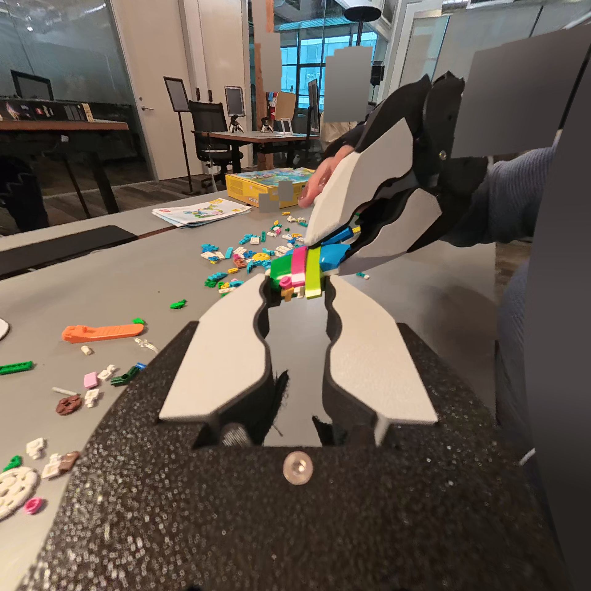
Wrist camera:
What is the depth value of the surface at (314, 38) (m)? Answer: About 4.974 m
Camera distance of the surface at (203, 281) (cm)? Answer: About 37.0 cm
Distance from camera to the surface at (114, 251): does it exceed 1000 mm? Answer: No
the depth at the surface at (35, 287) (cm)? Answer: About 33.5 cm
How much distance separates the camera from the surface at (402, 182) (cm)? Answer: About 17.9 cm
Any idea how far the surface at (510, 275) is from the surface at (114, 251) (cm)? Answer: About 254.7 cm
